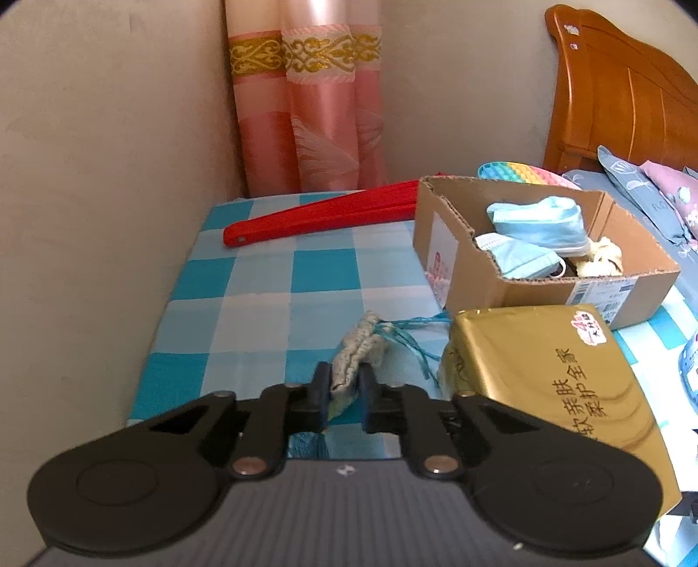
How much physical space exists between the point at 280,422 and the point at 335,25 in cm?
41.4

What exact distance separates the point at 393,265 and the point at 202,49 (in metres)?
0.348

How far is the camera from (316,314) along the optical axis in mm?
237

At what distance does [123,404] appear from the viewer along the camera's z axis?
16.8cm

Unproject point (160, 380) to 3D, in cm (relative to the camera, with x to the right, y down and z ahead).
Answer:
(-12.6, 5.9, 19.2)

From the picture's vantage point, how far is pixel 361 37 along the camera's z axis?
0.379m

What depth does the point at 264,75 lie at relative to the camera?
0.386 meters

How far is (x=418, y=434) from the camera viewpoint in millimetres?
71

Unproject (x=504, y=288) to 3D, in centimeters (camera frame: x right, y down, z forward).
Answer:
(8.1, -0.3, 15.2)

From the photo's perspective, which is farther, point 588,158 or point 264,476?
point 588,158

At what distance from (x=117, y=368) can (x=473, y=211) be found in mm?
304

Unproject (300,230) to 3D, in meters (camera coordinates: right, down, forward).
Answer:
(-0.043, -0.062, 0.313)

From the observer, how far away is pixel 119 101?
0.519 ft

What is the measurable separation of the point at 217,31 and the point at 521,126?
1.024 metres

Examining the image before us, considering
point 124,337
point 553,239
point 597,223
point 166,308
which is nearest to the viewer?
point 124,337

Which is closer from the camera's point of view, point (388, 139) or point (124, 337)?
point (124, 337)

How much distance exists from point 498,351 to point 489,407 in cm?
5.5

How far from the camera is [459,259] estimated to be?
0.195 m

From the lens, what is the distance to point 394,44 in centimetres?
75.0

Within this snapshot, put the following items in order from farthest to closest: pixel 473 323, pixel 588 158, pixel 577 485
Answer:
pixel 588 158, pixel 473 323, pixel 577 485

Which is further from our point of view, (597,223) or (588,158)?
(588,158)

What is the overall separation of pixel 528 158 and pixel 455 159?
0.309 metres

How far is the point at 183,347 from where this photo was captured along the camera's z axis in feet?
0.701
